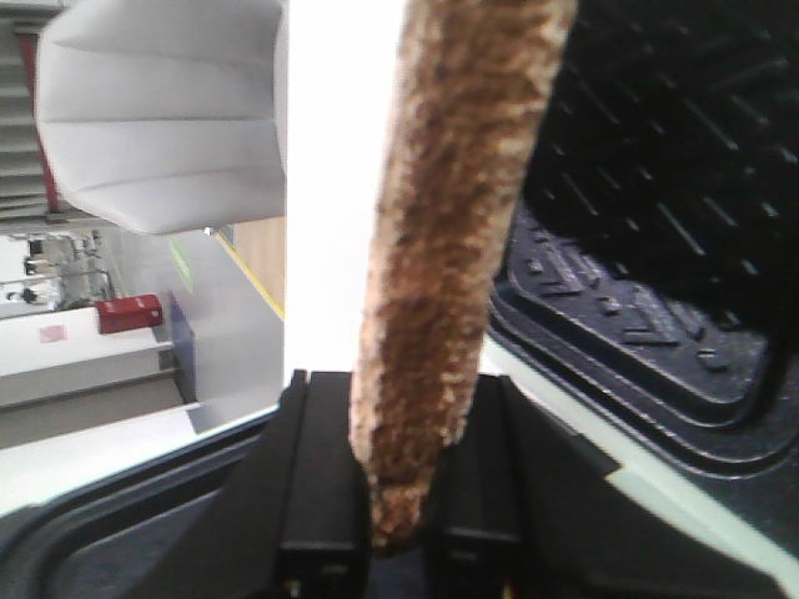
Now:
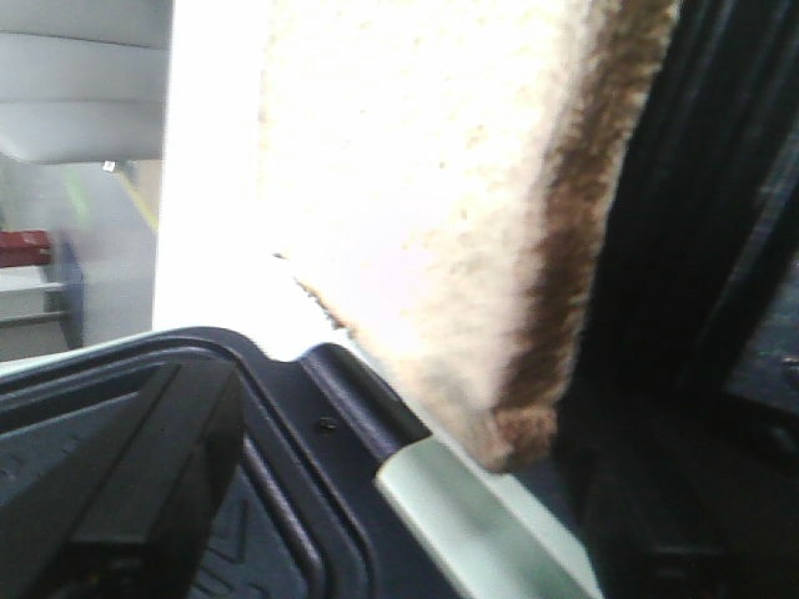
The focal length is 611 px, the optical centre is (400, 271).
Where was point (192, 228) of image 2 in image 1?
[322, 282]
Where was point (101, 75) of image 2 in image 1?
[206, 148]
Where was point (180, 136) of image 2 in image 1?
[303, 199]
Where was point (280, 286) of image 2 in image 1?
hidden
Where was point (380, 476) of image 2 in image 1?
hidden
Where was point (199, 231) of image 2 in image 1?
[328, 284]
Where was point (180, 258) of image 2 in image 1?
[311, 311]
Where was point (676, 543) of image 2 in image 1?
on the gripper
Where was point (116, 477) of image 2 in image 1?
on the gripper
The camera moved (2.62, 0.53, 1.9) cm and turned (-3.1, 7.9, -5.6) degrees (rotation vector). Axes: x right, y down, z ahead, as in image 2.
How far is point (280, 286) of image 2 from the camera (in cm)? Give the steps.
Same point in image 1: hidden, so can't triangulate
Depth by eye ≈ 35.3 cm
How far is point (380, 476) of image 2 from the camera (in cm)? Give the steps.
Same point in image 1: hidden, so can't triangulate
Depth by eye ≈ 15.3 cm
